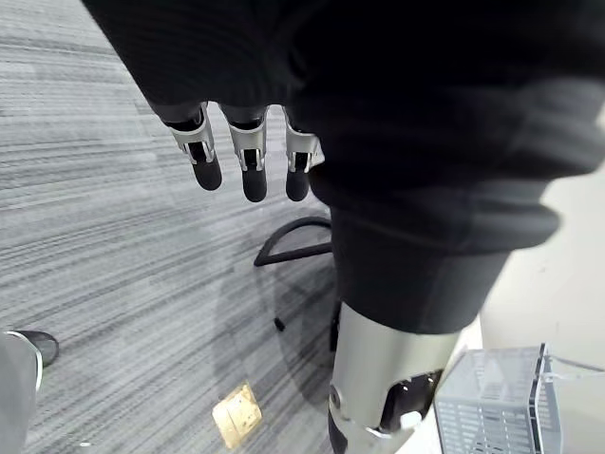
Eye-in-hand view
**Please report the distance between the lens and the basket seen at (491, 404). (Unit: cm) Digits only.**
57.0

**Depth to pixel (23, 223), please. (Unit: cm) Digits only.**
50.8

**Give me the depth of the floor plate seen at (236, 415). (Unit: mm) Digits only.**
706

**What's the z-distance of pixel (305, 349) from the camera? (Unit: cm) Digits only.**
90.6

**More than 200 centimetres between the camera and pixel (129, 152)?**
No.

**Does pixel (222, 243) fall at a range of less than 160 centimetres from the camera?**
Yes.

